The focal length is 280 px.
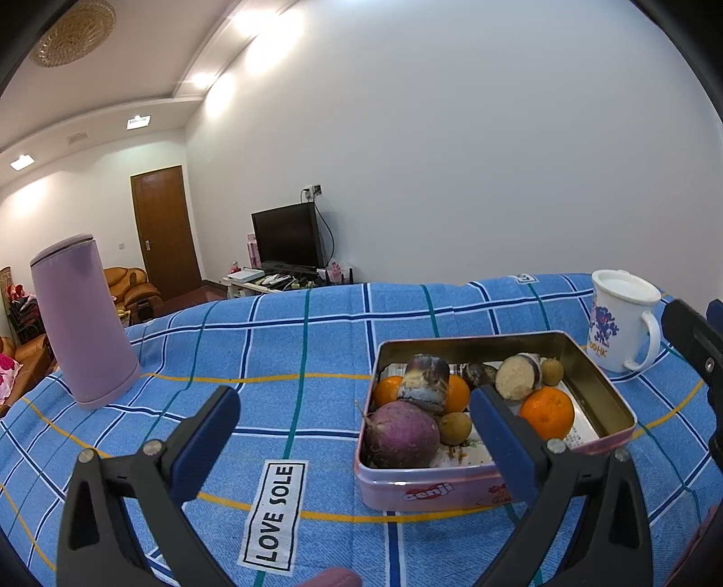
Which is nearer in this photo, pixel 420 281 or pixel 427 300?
pixel 427 300

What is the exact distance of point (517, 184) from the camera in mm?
950

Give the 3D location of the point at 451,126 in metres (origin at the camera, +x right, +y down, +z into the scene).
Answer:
(0.457, -0.859, 1.035)

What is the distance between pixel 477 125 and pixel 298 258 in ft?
4.69

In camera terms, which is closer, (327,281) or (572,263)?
(572,263)

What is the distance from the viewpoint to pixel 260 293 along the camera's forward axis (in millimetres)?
1989

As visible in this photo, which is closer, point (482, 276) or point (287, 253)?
point (482, 276)

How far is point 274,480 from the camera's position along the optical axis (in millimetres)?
173

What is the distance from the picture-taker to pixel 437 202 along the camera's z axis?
1.25 metres

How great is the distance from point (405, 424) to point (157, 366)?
37.7cm

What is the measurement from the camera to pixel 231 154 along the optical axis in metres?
2.37

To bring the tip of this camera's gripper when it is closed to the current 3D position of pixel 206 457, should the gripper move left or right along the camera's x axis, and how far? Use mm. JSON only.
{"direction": "left", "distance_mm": 48}

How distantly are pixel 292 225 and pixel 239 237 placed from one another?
1218 millimetres

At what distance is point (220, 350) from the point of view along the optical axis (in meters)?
0.33

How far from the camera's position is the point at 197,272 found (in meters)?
3.99

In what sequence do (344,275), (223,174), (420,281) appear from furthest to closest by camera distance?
1. (223,174)
2. (344,275)
3. (420,281)

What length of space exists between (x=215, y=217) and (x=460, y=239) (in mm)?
2999

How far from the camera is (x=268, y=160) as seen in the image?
6.564 ft

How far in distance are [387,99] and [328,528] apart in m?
1.65

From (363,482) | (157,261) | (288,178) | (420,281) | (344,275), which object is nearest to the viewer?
(363,482)

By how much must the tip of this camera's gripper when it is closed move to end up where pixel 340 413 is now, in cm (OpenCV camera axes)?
(-1.2, 6.1, 11.0)

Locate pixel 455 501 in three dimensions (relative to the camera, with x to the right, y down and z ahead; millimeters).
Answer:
(62, 118, 131)

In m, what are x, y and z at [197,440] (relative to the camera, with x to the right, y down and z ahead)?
(-0.049, 0.041, 0.069)

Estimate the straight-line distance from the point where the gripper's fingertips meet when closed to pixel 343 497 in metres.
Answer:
0.10

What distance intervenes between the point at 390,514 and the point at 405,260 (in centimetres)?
144.1

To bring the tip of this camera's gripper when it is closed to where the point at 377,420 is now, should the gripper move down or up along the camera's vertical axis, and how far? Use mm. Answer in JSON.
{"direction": "down", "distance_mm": 37}

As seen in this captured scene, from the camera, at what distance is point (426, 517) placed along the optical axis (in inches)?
5.34
